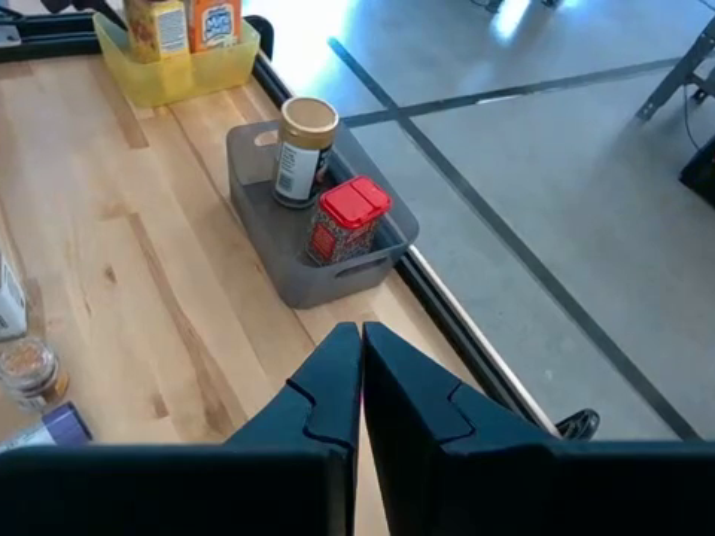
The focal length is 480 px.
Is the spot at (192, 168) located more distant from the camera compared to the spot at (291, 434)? yes
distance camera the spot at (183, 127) Around 23.4 inches.
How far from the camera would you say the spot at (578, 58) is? Close to 120.1 inches.
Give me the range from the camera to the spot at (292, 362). Its depth is about 17.6 inches.
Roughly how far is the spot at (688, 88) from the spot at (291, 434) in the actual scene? approx 143.4 inches
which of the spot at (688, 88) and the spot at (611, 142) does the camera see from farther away I think the spot at (688, 88).
